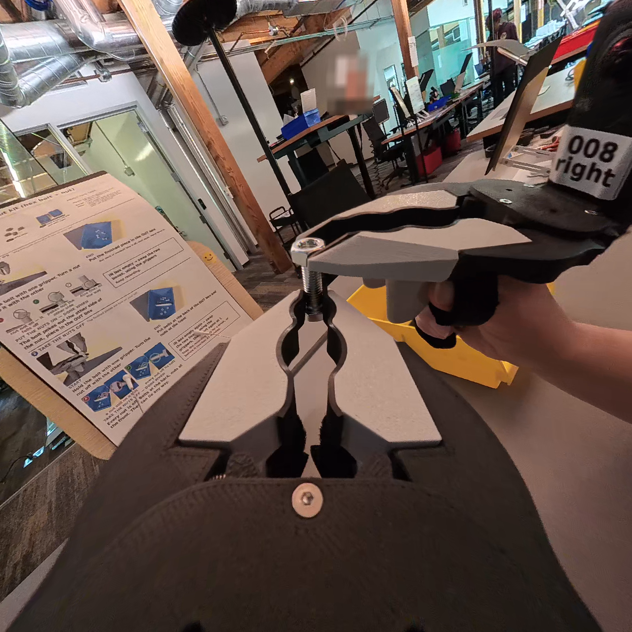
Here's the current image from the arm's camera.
From where this photo was taken, how far away is the point at x=560, y=241? I need it in cm.
12.2 cm
From where this photo was taken, how far away is the point at x=307, y=201? I need it in cm.
104.7 cm
From where this photo was taken, how far away is the point at x=616, y=600? I need it in cm.
21.1 cm
From where this photo was taken, how far away is the point at x=131, y=156? I need it in cm.
388.9 cm
From where this photo was taken, how far away is the point at x=307, y=327? I need it in cm.
72.9 cm
From where this photo was taken, how far away is the point at x=177, y=222? I need it in cm.
443.9 cm
